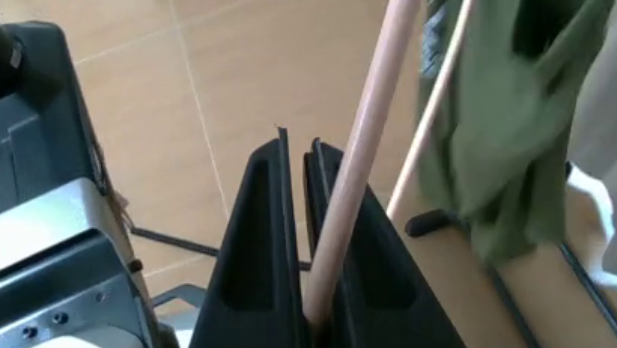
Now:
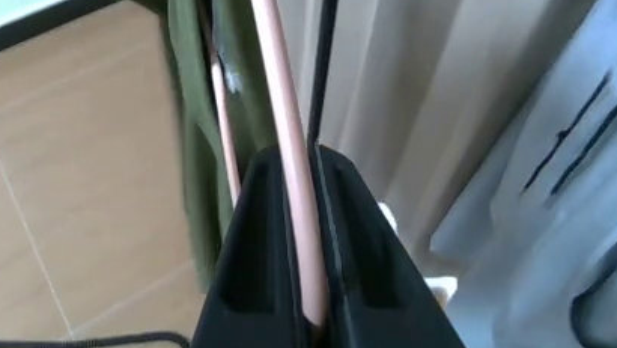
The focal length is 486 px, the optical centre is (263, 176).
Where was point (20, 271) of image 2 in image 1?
[196, 177]
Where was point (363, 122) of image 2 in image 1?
[603, 80]
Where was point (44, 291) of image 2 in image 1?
[216, 200]
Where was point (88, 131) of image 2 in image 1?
[275, 51]
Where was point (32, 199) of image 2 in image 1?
[215, 111]
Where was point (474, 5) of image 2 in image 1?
out of view
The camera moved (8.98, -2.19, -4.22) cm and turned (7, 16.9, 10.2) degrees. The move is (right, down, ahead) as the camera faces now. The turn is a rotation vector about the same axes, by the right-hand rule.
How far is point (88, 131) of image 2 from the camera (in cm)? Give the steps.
Same point in image 1: (275, 51)
Lens distortion: small
With the camera's turn undone = (275, 51) rotated by (-7, -16.9, -10.2) degrees = (113, 122)
Shift in x = 113 - 88 = 25 px
Pixels from centre = 113 - 263 = -150 px
Depth = (focal length × move right - pixels from centre × move ahead) / shift = (486 × 8.98 - (-150) × (-4.22)) / 25 = (4364.28 - 633) / 25 = 3731.28 / 25 = 149.3 cm
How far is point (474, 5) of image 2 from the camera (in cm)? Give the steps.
Same point in image 1: out of view, so can't triangulate
Depth by eye ≈ 60.3 cm
